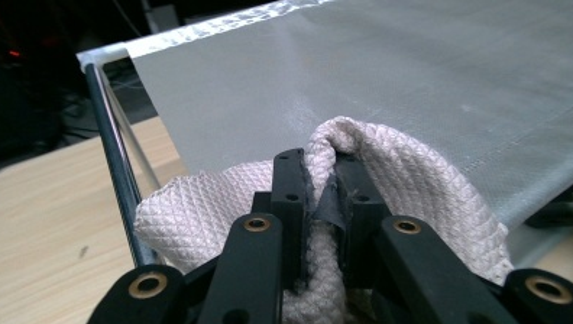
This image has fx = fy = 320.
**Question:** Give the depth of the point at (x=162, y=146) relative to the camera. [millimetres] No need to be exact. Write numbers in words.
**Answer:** four hundred fifty-eight millimetres

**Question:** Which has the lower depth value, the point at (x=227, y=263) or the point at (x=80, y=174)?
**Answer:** the point at (x=227, y=263)

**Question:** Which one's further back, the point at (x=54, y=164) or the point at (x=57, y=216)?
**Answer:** the point at (x=54, y=164)

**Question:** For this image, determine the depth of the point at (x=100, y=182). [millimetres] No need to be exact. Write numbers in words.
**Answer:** four hundred twelve millimetres

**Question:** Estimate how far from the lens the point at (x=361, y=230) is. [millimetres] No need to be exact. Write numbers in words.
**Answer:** eighty millimetres

